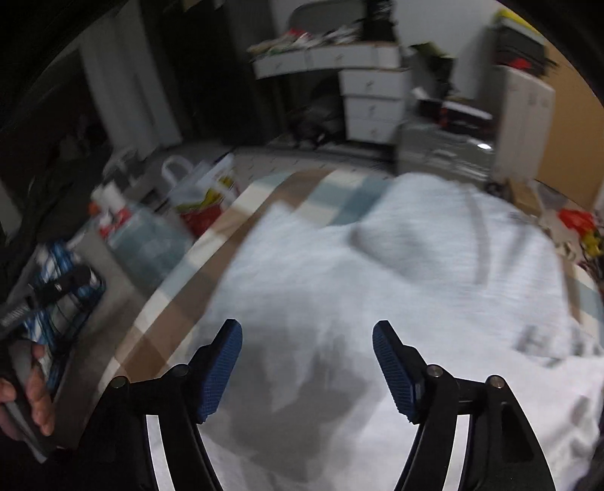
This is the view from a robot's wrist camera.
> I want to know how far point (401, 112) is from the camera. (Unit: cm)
94.2 centimetres
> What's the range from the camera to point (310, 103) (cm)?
124.6 centimetres
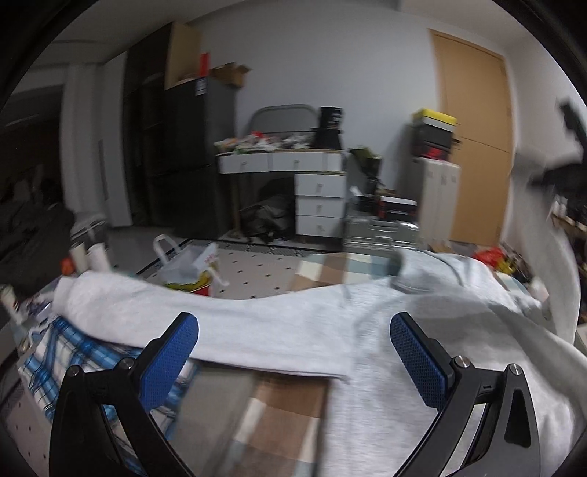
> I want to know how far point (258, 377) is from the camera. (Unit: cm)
26.3 centimetres
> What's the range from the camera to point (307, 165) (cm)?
141.6 centimetres
